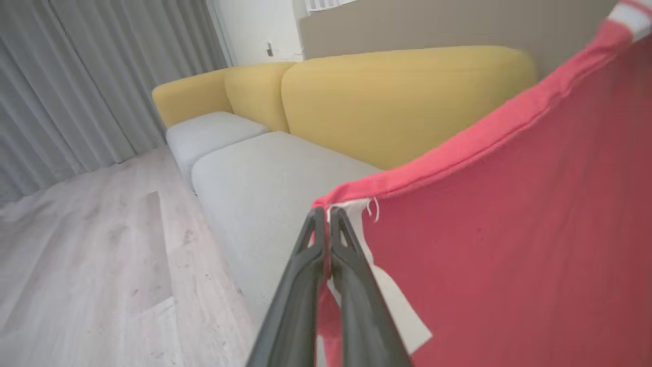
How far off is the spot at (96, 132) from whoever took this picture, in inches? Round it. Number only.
104
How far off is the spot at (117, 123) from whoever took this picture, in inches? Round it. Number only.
107
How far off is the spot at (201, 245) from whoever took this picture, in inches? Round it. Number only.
49
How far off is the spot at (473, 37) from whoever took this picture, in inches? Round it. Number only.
31
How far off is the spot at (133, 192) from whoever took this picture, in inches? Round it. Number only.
78
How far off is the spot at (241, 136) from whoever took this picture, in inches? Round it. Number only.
57
